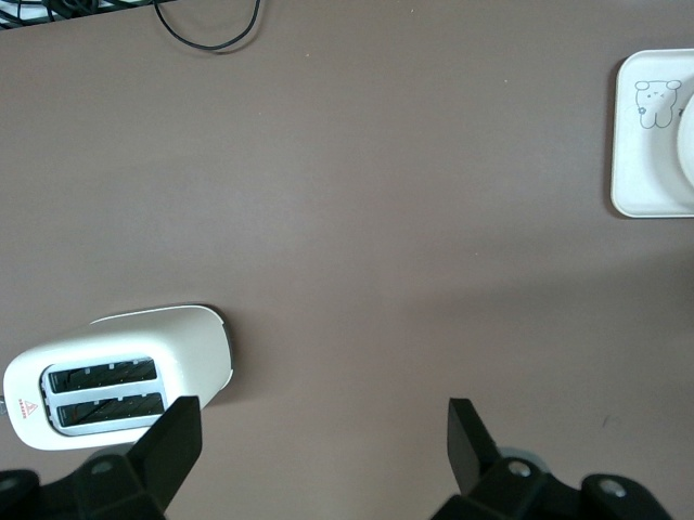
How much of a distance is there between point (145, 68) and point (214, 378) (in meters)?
0.447

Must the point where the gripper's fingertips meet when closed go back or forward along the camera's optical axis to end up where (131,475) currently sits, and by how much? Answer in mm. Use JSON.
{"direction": "back", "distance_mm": 62}

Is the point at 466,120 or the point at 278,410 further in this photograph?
the point at 278,410

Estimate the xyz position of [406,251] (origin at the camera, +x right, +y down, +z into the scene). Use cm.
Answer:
(8.0, -1.8, 60.4)

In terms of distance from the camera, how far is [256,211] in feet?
1.993

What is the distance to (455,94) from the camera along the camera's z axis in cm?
58.0

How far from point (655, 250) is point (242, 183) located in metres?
0.595

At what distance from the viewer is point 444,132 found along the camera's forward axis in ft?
1.921

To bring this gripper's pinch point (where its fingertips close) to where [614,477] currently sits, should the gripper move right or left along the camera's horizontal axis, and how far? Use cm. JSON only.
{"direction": "right", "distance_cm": 7.3}

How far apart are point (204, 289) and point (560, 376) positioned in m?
0.538

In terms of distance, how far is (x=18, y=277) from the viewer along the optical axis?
0.632 metres

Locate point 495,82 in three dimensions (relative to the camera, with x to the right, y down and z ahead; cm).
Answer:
(19.9, -25.1, 57.6)

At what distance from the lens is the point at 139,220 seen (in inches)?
24.25

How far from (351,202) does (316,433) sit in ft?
1.156

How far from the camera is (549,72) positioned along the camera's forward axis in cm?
57.2

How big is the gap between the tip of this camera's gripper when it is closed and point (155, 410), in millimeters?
420

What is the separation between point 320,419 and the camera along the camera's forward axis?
0.634 meters

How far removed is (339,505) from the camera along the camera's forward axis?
0.645m

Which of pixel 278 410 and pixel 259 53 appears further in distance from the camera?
pixel 278 410

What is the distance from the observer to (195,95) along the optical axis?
595 millimetres

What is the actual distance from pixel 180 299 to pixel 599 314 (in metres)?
0.612

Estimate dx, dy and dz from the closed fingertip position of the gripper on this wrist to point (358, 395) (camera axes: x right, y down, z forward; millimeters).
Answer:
(22, 134, 463)

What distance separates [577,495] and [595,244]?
1.893ft

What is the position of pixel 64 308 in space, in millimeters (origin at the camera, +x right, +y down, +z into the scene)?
(-435, 66, 634)
